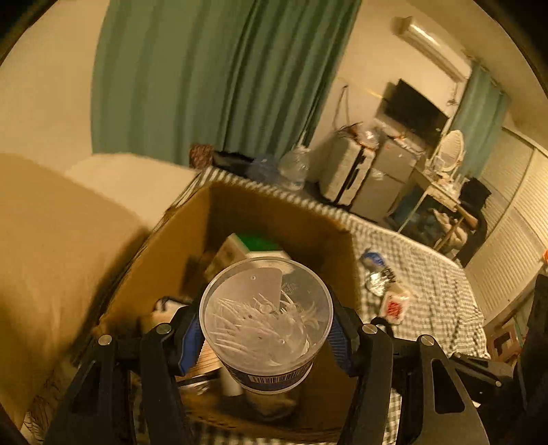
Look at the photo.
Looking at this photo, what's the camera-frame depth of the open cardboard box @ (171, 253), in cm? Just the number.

23.3

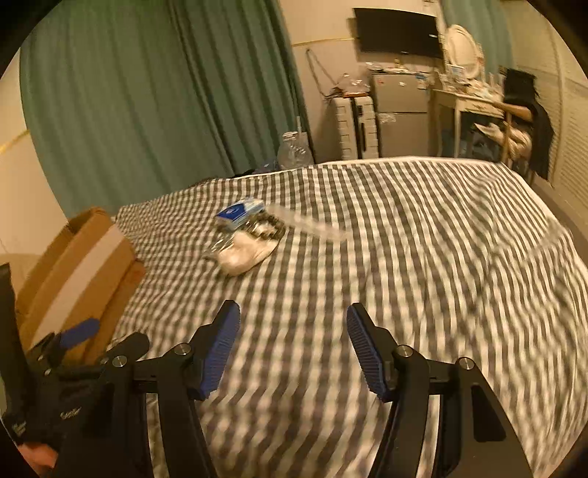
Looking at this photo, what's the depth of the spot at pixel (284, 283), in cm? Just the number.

26.2

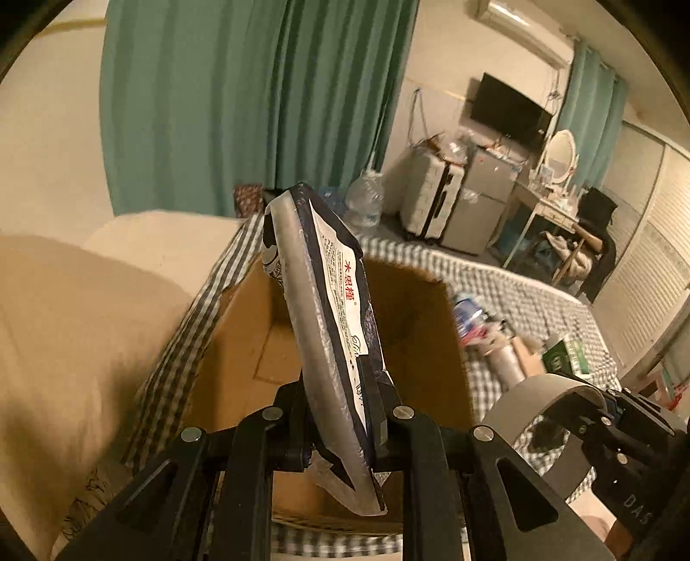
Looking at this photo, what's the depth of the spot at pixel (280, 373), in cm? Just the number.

32.0

